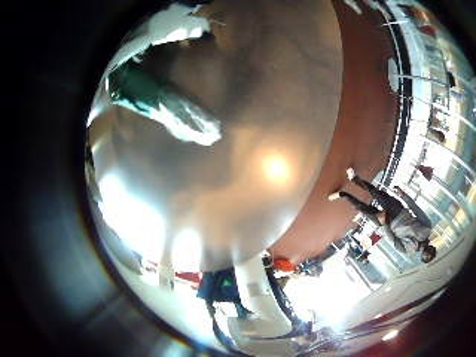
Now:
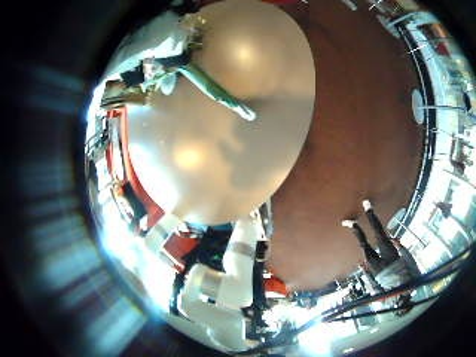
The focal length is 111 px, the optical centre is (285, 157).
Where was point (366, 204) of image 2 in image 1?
[350, 172]
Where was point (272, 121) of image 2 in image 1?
[245, 140]
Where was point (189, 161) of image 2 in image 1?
[139, 234]
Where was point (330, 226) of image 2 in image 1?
[318, 200]
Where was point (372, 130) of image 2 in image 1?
[349, 99]
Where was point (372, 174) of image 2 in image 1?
[351, 144]
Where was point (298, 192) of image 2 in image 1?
hidden
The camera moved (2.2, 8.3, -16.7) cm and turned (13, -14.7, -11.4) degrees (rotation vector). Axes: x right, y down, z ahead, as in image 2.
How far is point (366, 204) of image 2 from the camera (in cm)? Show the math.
In image 1: (350, 172)
Lens distortion: too large to triangulate
Estimated depth: about 127.0 cm
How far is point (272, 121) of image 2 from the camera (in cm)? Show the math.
In image 1: (245, 140)
Lens distortion: small
Without the rotation = (245, 140) rotated by (-13, 14.7, 11.4) degrees = (277, 161)
Shift in y = 161 - 121 = 40 px
Pixels from centre = 161 - 157 = 4 px
Depth = (focal length * move down - pixels from centre * move ahead) / shift = (111 * 8.3 - 4 * (-16.7)) / 40 = (921.3 - (-66.8)) / 40 = 988.1 / 40 = 24.7 cm
